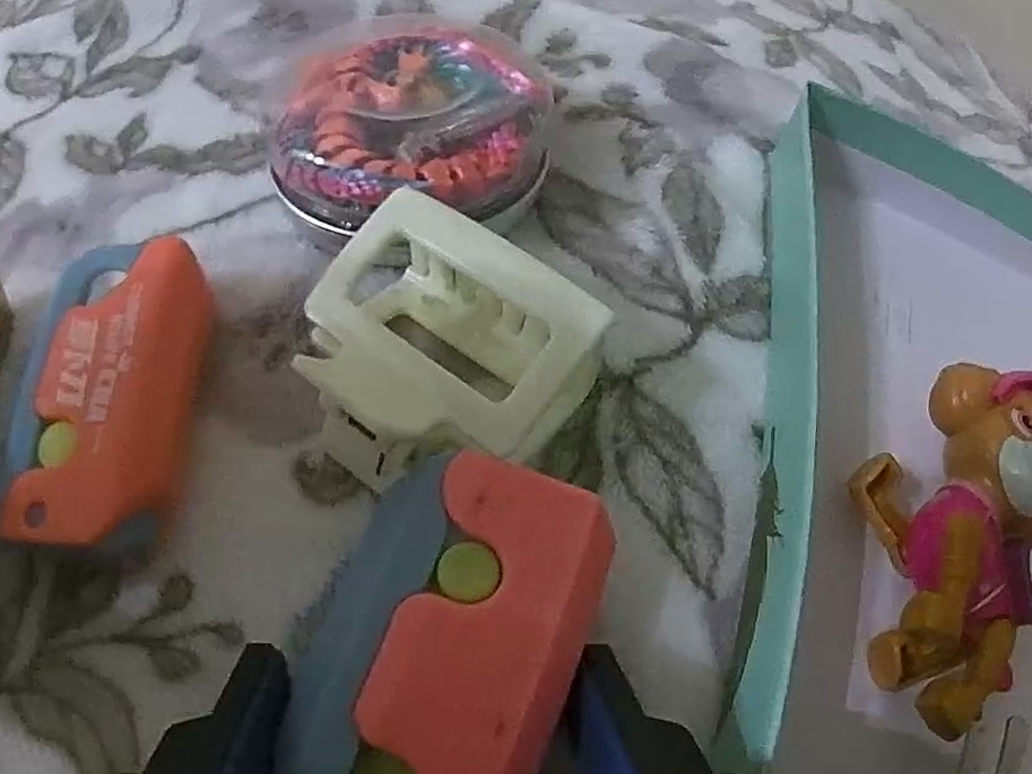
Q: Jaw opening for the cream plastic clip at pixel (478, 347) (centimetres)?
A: 5.2
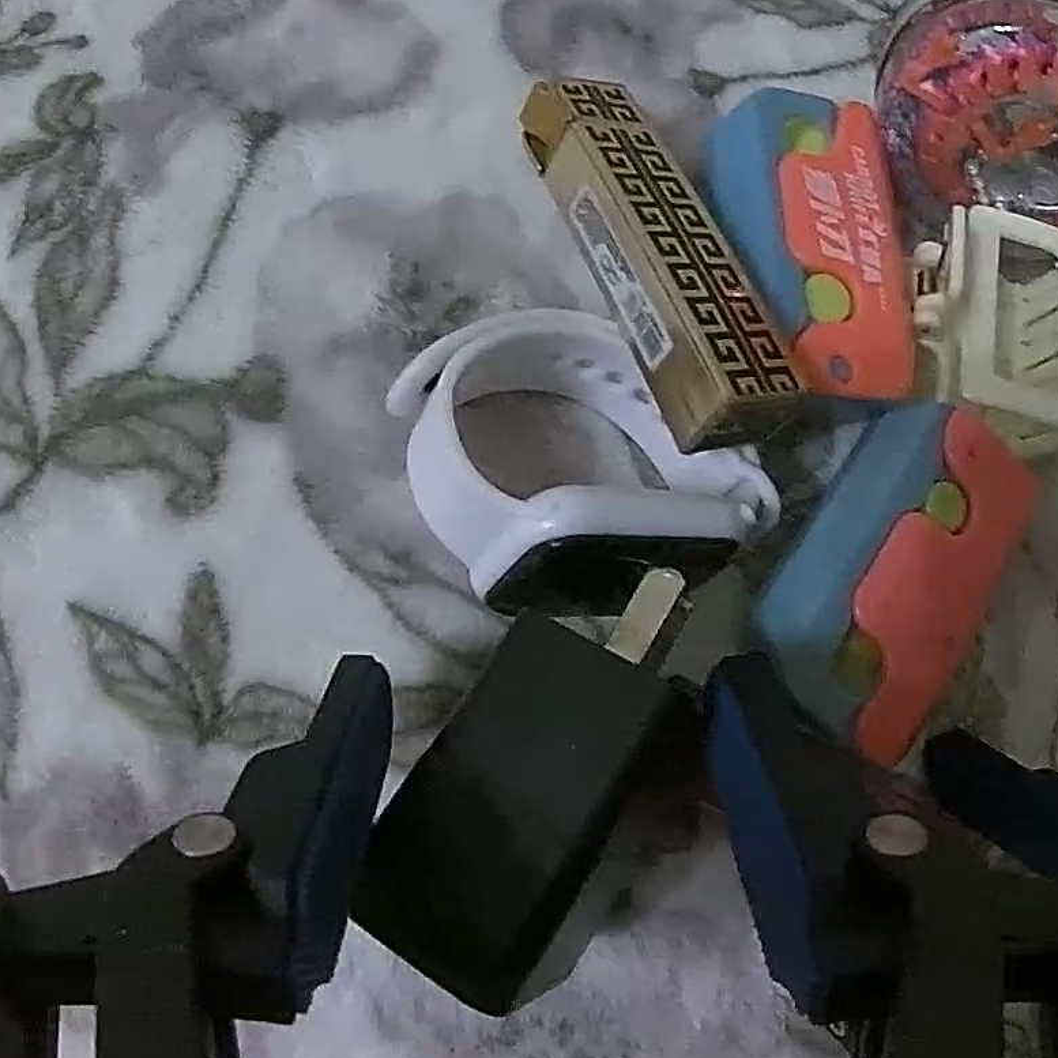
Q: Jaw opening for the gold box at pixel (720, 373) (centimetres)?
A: 2.4
